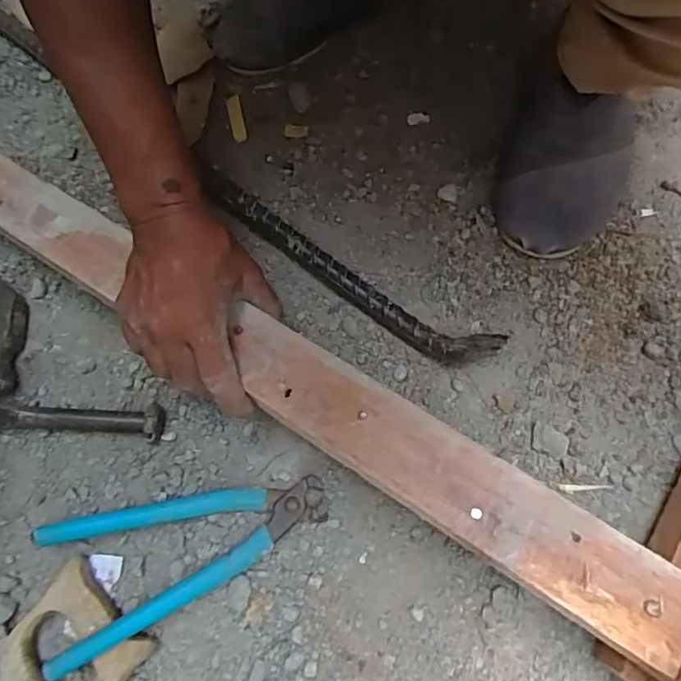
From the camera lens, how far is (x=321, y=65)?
577mm

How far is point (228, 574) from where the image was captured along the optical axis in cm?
41.1

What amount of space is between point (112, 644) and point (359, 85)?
54.8cm

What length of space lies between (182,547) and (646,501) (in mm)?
357

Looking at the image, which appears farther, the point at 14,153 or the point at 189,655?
the point at 14,153

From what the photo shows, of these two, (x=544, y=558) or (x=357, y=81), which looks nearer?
(x=544, y=558)

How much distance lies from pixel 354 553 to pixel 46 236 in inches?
14.08

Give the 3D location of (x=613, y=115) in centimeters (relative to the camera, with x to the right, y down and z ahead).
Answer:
(24.5, -20.2, 48.5)

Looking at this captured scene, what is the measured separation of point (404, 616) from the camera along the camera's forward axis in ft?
1.34

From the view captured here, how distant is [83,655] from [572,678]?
33.8 centimetres

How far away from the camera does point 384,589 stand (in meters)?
0.41

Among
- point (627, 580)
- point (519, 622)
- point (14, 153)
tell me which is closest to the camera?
point (627, 580)

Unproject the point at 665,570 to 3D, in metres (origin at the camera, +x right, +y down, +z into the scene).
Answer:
(0.189, 0.133, 0.327)

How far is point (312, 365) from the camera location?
0.39 meters

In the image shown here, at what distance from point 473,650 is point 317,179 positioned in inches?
16.43

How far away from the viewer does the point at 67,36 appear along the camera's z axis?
13.27 inches

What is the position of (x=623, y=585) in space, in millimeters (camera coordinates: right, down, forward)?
(164, 142, 327)

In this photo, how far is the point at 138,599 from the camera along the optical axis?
16.75 inches

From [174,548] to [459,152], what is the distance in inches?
17.31

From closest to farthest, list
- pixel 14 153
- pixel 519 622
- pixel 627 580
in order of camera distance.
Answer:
1. pixel 627 580
2. pixel 519 622
3. pixel 14 153

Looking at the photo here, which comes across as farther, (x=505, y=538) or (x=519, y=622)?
(x=519, y=622)

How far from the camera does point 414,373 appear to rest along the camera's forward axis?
46.1cm

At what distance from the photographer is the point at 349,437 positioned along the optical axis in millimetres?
370
